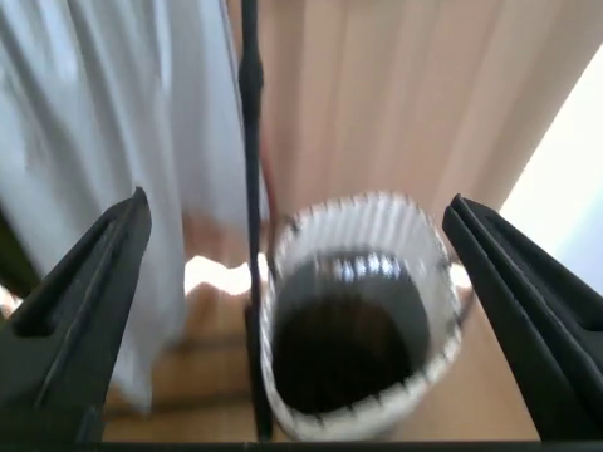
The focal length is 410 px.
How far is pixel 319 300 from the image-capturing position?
1072 millimetres

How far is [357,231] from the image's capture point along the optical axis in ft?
3.151

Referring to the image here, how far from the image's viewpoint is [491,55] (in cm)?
88.9

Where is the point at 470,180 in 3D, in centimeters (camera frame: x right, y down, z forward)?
(45.1, -12.2, 112.8)

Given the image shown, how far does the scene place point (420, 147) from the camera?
1.037 metres

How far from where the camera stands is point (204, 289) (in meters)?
1.148

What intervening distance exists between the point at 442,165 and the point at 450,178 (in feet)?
0.189

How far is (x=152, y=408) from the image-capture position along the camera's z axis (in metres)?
0.931

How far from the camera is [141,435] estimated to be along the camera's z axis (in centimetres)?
90.1

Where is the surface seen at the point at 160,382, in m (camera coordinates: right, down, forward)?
(-0.342, 0.380, 0.967)

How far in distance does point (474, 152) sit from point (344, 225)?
402mm

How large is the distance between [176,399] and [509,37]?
107.4cm

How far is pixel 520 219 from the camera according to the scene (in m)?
1.105

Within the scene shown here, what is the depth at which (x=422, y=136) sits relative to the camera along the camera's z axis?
3.336ft

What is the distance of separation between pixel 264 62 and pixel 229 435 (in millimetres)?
818

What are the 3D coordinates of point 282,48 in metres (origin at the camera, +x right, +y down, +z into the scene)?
(-0.039, -0.357, 0.823)

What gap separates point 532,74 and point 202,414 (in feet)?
3.446

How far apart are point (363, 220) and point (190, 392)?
576 mm
